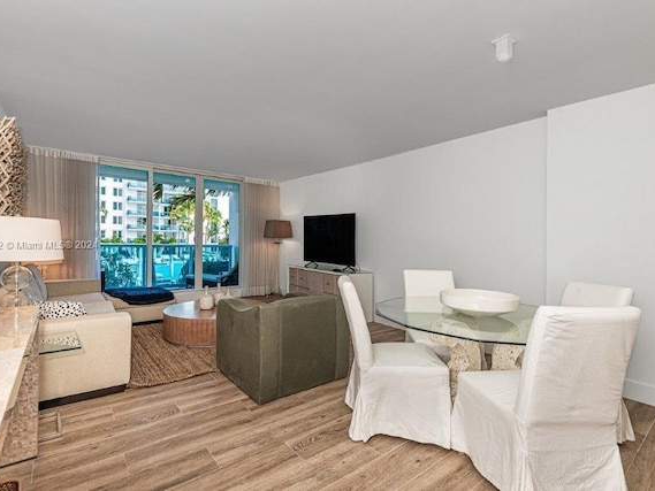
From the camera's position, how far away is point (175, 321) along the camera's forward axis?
3546 mm

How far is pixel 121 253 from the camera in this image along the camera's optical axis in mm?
5454

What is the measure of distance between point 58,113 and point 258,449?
11.5 feet

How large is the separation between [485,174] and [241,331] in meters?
2.99

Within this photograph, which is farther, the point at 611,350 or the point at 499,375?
the point at 499,375

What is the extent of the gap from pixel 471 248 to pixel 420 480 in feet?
8.80

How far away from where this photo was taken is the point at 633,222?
8.84ft

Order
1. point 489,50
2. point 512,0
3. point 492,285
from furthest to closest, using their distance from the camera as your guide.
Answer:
point 492,285, point 489,50, point 512,0

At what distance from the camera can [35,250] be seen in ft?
5.76

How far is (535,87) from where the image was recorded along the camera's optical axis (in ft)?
8.78

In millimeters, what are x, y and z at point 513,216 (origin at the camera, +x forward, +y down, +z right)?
(3537, -292, 1883)

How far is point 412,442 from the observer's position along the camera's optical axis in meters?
2.04

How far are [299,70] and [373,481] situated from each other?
2.52 m

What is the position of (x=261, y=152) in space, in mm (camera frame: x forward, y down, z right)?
(4687, -1283, -909)

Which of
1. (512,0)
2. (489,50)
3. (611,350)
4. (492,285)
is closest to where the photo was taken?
(611,350)

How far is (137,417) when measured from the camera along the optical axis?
2.21 metres

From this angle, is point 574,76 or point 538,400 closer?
point 538,400

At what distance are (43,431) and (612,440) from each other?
3.05 metres

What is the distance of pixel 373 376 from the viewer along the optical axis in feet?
6.74

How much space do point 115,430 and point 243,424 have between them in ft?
2.52

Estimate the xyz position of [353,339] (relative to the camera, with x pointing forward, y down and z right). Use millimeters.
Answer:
(2139, 587, 162)

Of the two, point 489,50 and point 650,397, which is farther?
point 650,397

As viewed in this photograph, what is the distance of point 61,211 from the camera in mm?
4656
